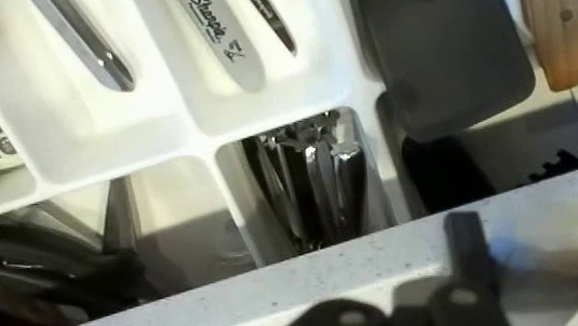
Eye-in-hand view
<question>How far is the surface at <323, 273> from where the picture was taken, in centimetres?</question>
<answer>38.1 cm, roughly.</answer>
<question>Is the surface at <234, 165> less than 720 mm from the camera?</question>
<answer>Yes</answer>
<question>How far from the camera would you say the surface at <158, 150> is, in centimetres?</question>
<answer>The depth is 46.9 cm.</answer>
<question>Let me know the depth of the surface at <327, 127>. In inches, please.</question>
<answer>Around 18.9 in.</answer>
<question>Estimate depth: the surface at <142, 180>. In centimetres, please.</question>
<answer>That's 51.3 cm.</answer>
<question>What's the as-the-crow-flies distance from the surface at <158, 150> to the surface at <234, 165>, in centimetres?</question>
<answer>roughly 4.9 cm</answer>
